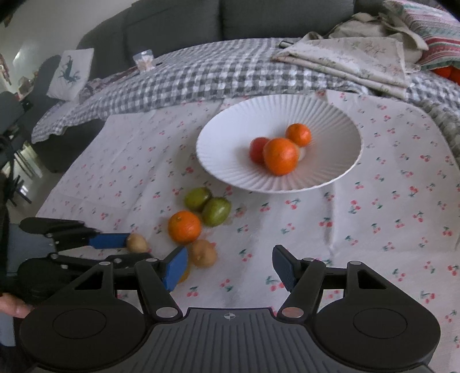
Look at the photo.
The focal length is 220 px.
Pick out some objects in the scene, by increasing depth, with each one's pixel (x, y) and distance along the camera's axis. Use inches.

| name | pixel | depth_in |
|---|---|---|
| brown round fruit | [203, 254] | 7.7 |
| orange fruit | [281, 155] | 8.6 |
| orange fruit | [184, 227] | 8.6 |
| brown round fruit | [135, 242] | 8.7 |
| green fruit | [217, 210] | 8.9 |
| white fluted bowl | [335, 147] | 9.6 |
| green fruit | [196, 200] | 9.6 |
| red fruit | [256, 145] | 10.1 |
| orange fruit | [300, 134] | 10.4 |
| floral folded cloth | [378, 63] | 13.2 |
| checkered blanket | [233, 68] | 16.9 |
| white cushion | [72, 74] | 36.2 |

